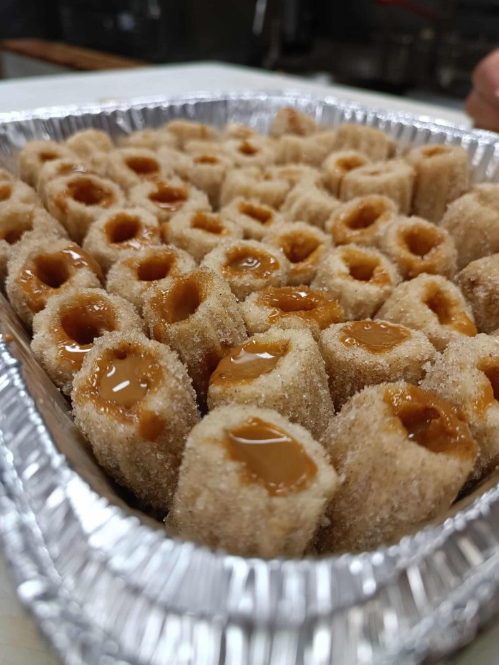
[request] Estimate how far from the lens the point at (x=479, y=285) is. [millimetres] Use a full sentence.
[reply] The distance from the camera to the point at (x=479, y=285) is 205 millimetres.
[request] Say the depth of the golden brown filling at (x=270, y=457). [millimetres] Use a full sentence.
[reply] In this image, the depth of the golden brown filling at (x=270, y=457) is roughly 136 millimetres.
[request] What is the depth value of the point at (x=491, y=447) in millimetres? Use a full sentence.
[reply] The estimated depth of the point at (x=491, y=447) from the camera is 156 millimetres.
[request] Depth of the filled churro piece at (x=136, y=413) from the viewer in millimetres? Use a full sentence.
[reply] The filled churro piece at (x=136, y=413) lies at roughly 151 millimetres from the camera.
